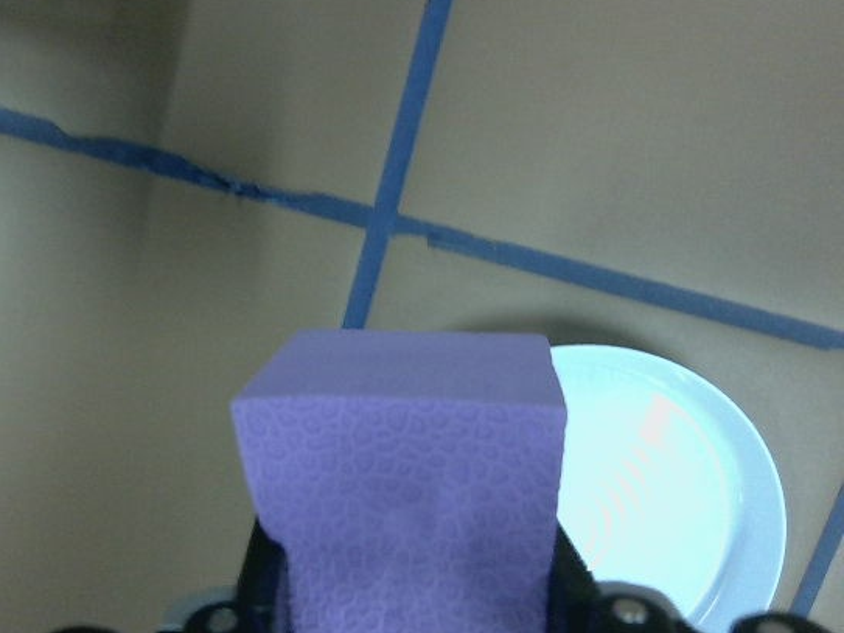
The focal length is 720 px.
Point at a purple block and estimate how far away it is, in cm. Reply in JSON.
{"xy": [403, 451], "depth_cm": 13.1}
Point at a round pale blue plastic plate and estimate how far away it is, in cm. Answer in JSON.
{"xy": [673, 504], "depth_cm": 32.3}
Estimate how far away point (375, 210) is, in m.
0.300
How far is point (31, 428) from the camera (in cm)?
31.3
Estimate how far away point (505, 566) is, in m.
0.135
